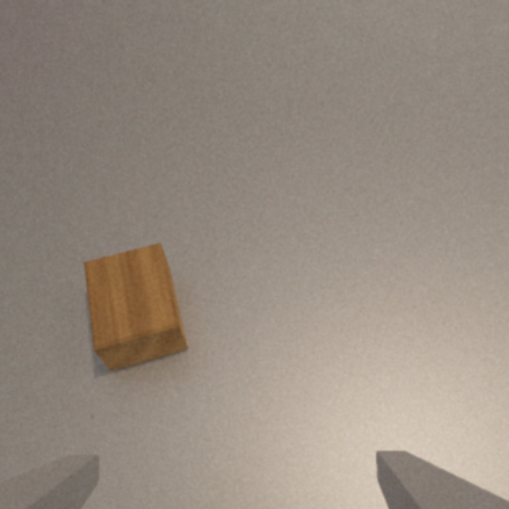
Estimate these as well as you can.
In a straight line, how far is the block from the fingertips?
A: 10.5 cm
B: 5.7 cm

A

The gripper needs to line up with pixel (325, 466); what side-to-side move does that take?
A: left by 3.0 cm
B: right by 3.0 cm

B

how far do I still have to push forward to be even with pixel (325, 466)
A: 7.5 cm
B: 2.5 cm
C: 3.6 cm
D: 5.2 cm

A

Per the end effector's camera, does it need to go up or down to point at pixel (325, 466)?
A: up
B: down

B

